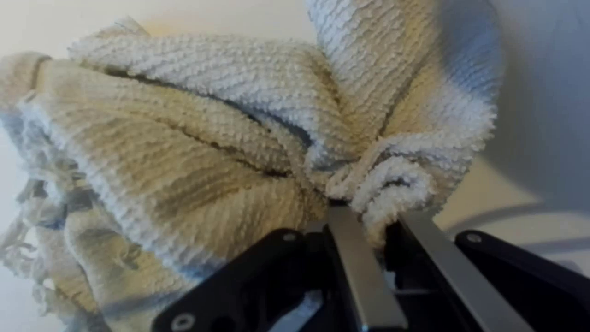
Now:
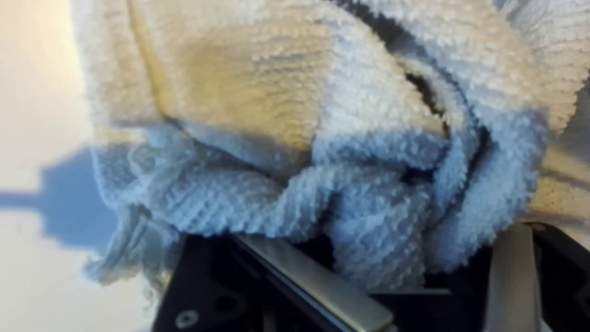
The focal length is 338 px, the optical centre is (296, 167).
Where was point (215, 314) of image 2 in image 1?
on the gripper
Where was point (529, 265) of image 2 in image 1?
on the gripper
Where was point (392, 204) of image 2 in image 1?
moved
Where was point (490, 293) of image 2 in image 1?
on the gripper
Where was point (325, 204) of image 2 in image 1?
moved
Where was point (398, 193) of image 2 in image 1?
moved
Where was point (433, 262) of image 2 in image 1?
on the gripper
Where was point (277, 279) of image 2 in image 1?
on the gripper
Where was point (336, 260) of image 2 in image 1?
on the gripper
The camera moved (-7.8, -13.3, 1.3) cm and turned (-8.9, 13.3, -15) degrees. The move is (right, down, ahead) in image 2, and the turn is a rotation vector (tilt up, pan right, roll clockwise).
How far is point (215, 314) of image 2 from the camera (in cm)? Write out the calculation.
Match in image 1: it moves with the camera, so can't triangulate
Depth by eye ≈ 8.1 cm
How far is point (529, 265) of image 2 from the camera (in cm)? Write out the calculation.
Match in image 1: it moves with the camera, so can't triangulate
Depth by eye ≈ 8.9 cm
